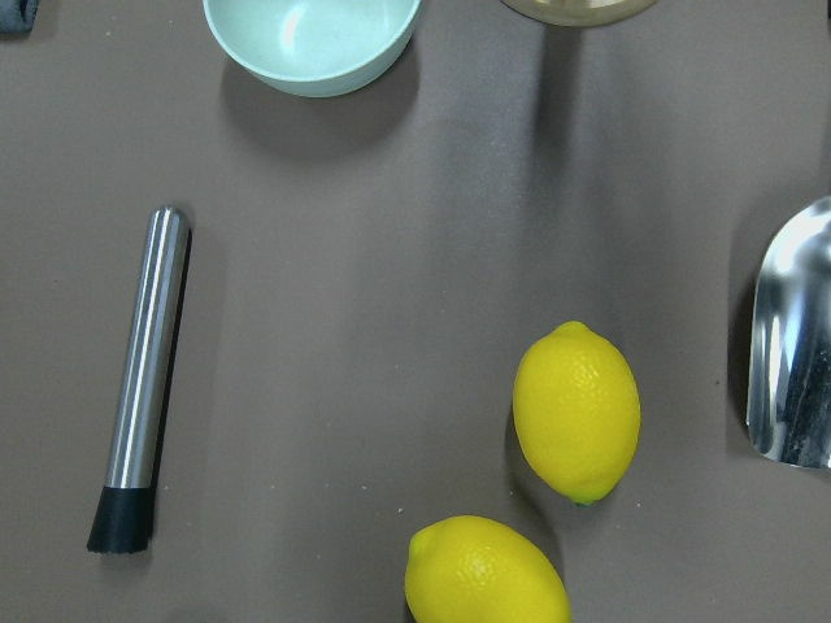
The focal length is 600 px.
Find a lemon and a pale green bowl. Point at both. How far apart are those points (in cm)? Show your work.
Lemon: at (474, 571), depth: about 28.1 cm
Pale green bowl: at (313, 48), depth: about 40.5 cm
Gap across the image: about 31.4 cm
Depth gap = 40.5 - 28.1 = 12.4 cm
Distance = sqrt(gap across the image^2 + depth gap^2) = sqrt(31.4^2 + 12.4^2) = 33.8 cm
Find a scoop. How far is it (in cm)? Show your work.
Pixel: (788, 388)
Opposite edges: (788, 221), (788, 462)
Size in the image = 462 - 221 = 241 px
Physical size: about 13.3 cm
Depth = focal length * physical size / size in the image = 600 * 13.3 / 241 = 33.1 cm
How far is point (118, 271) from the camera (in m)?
0.393
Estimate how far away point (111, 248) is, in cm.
39.6
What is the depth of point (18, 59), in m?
0.432
